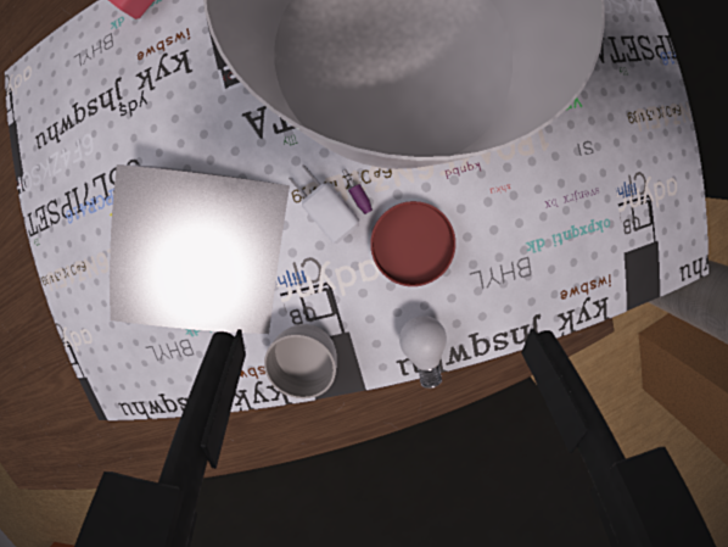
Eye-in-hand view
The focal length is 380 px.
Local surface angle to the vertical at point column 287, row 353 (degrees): 90 degrees
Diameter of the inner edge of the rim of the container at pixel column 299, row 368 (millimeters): 50 millimetres
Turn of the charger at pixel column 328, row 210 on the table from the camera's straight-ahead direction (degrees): 43 degrees
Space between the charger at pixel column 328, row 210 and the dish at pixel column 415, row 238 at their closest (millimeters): 10 millimetres
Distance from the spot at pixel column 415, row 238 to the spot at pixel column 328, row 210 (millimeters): 67 millimetres
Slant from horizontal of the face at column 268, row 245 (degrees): 23 degrees
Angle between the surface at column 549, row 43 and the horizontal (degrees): 89 degrees
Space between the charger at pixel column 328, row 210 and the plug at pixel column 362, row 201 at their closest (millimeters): 4 millimetres
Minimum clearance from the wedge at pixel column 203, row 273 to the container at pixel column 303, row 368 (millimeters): 9 millimetres
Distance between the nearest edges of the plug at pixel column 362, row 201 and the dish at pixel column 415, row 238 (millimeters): 7 millimetres
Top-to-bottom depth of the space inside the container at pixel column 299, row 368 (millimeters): 23 millimetres
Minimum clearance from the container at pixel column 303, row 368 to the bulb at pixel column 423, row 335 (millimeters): 48 millimetres
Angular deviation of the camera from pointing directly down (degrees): 14 degrees
